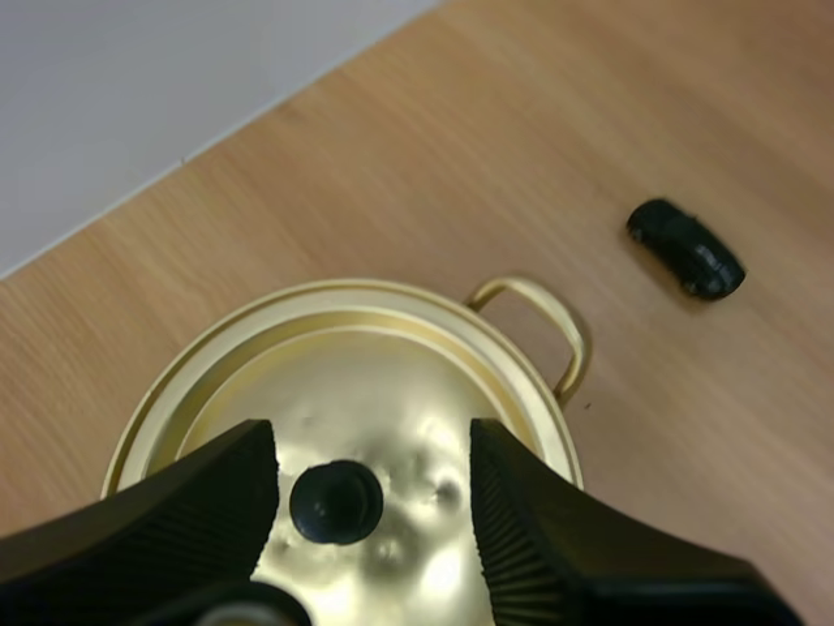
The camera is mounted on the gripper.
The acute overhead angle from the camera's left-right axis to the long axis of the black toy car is 54 deg.
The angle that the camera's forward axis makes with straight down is 20 deg.
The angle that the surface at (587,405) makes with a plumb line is 90 deg.
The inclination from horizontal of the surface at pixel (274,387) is 6 deg.
